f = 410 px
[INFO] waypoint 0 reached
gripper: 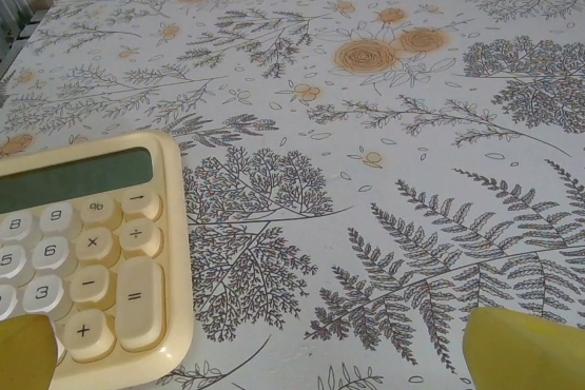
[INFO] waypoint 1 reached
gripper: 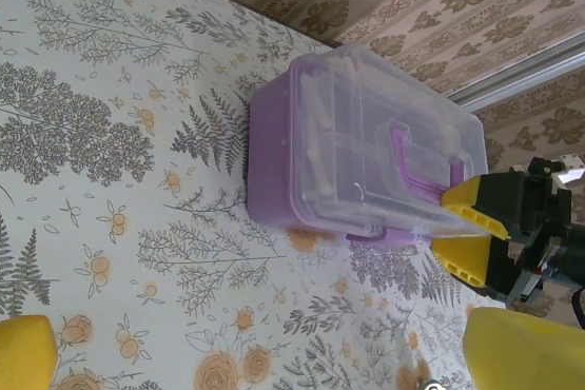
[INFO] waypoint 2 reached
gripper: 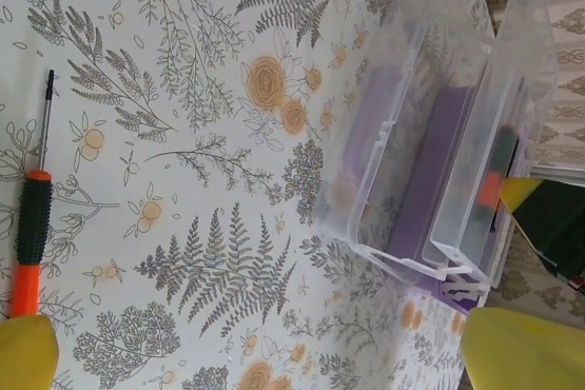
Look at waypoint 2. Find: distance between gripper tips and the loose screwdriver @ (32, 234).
about 15.3 cm
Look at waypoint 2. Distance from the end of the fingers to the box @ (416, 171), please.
about 44.9 cm
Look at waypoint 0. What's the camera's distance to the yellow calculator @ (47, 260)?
about 16.8 cm
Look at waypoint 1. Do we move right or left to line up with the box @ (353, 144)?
right
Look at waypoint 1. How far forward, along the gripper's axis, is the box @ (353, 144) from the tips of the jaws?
about 25.3 cm
